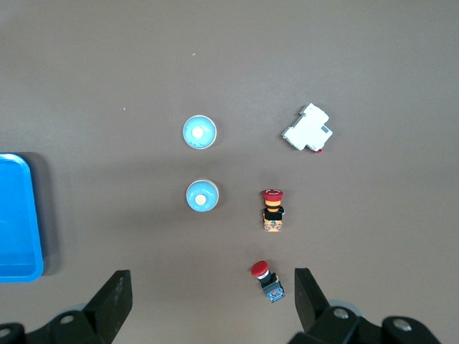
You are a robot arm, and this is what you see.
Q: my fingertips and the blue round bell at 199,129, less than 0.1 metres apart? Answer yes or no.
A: No
